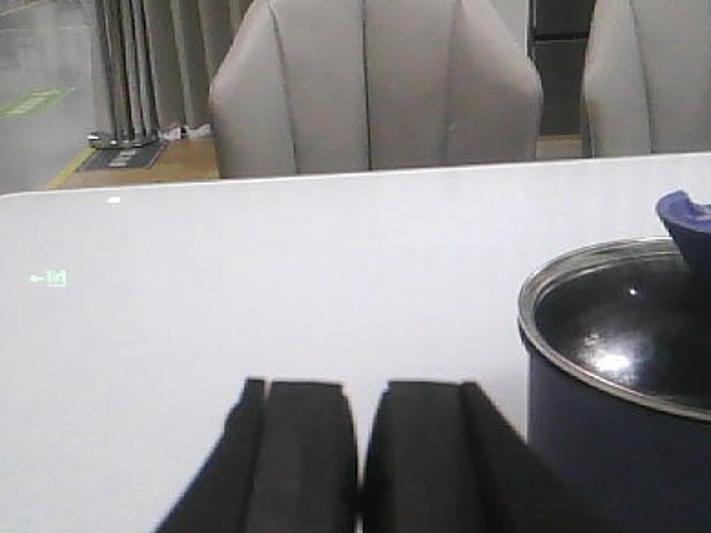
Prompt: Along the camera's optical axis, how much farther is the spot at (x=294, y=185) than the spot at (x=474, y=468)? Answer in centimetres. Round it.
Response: 80 centimetres

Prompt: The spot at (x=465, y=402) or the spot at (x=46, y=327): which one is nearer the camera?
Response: The spot at (x=465, y=402)

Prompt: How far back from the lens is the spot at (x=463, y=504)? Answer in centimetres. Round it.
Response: 9 centimetres

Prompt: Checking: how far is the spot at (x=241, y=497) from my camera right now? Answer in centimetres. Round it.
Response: 9 centimetres

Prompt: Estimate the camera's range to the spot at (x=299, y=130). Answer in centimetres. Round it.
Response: 131 centimetres

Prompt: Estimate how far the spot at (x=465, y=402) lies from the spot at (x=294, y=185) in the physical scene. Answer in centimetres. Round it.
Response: 80 centimetres

